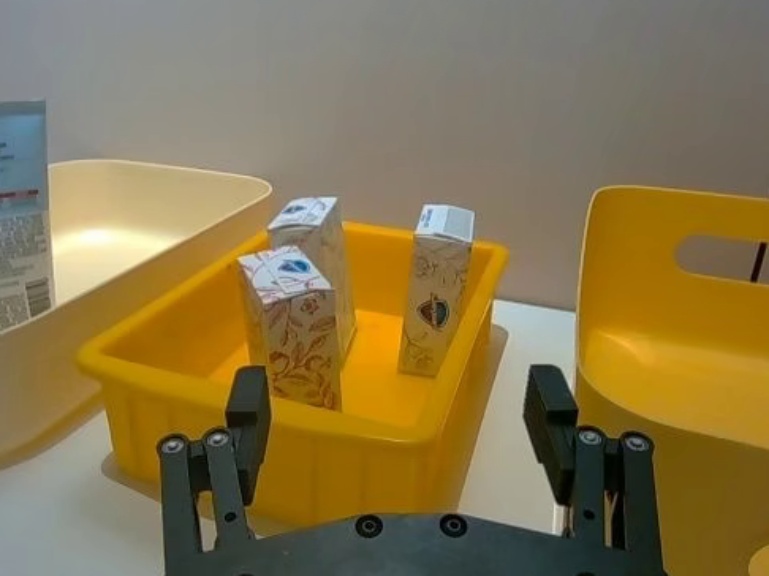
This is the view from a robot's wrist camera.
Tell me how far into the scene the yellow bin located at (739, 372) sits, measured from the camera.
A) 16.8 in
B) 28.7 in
A
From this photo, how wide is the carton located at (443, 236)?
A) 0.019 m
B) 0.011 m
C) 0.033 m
C
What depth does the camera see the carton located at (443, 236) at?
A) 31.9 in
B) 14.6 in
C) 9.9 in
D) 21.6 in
B
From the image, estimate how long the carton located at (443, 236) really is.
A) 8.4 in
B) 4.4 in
B
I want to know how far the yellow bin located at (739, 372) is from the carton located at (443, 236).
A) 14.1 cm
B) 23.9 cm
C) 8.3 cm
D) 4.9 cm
B
